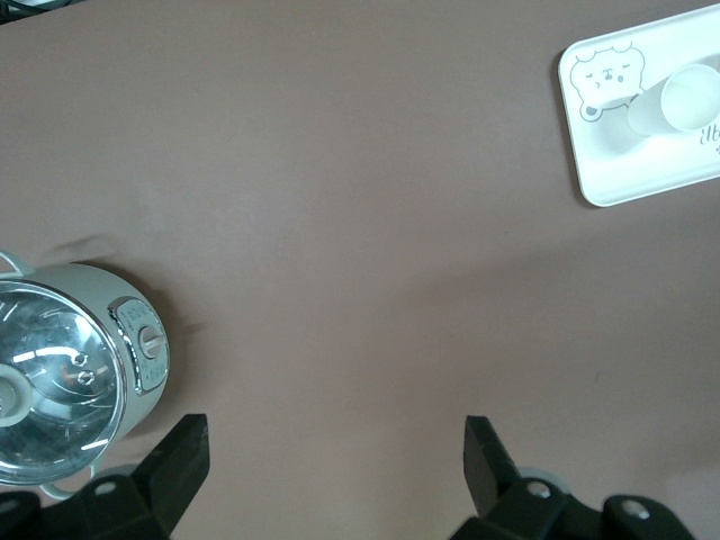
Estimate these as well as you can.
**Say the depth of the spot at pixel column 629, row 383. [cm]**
~64.4 centimetres

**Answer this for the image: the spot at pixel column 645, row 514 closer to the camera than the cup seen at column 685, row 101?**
yep

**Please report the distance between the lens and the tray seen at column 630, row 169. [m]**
~0.599 metres

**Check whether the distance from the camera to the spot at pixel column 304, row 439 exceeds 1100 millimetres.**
nope

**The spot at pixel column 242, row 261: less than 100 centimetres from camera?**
yep

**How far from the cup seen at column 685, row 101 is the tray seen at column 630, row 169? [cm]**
~9.9 centimetres

